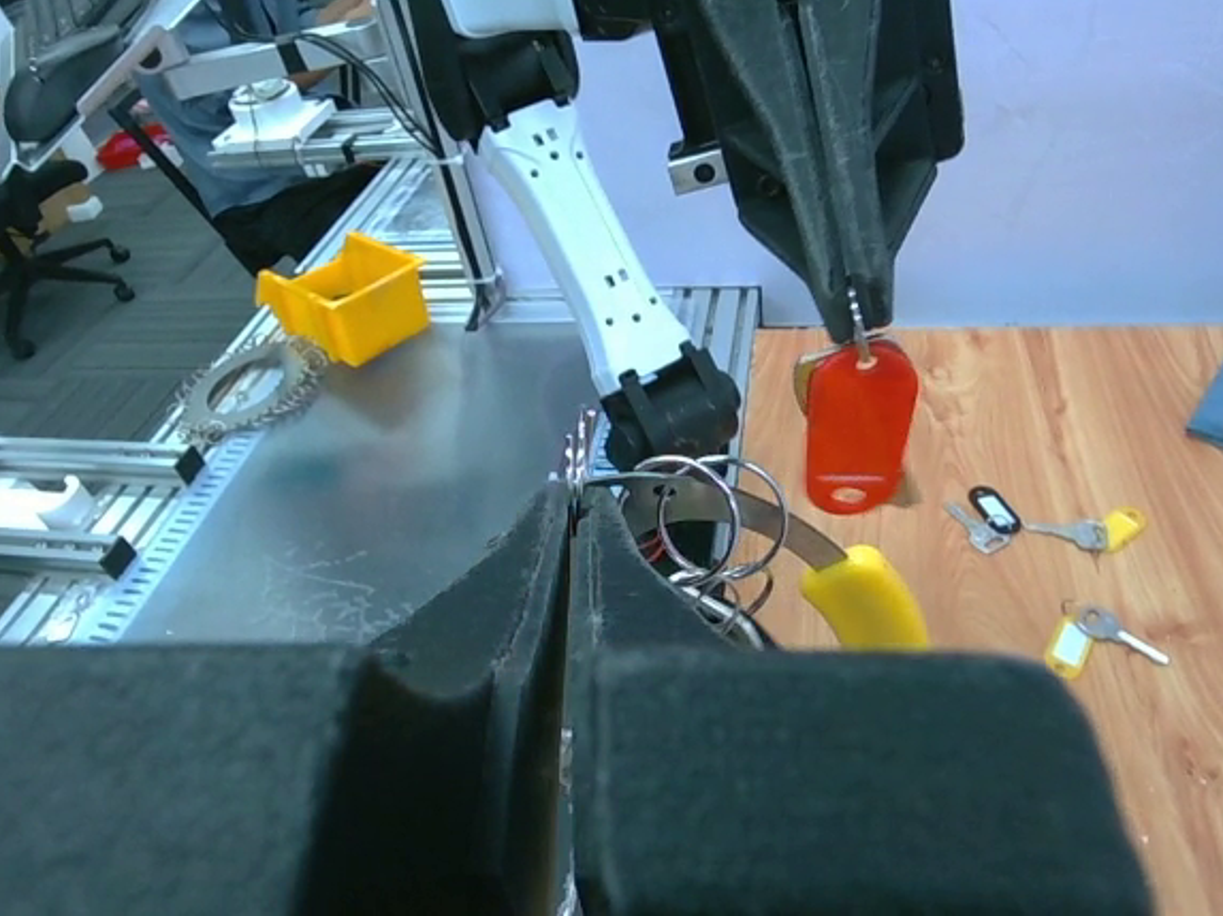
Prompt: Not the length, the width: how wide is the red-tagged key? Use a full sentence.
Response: The breadth of the red-tagged key is about 22 millimeters.

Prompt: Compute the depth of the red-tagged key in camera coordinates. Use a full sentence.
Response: From where the picture was taken, the red-tagged key is about 172 millimeters away.

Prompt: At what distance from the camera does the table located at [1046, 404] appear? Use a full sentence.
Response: In camera coordinates, the table has a depth of 686 millimeters.

